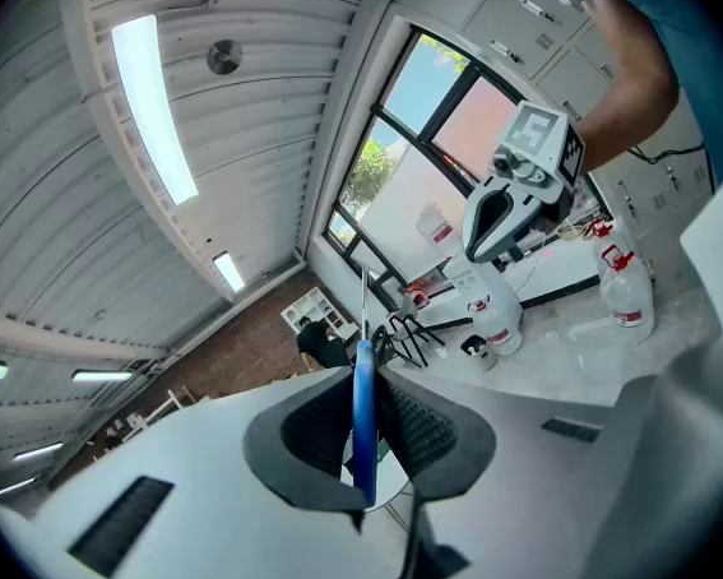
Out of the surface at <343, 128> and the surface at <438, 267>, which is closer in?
The surface at <343, 128>.
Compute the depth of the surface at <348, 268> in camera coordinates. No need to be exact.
5.2 m.
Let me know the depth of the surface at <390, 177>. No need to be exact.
2.8 m.
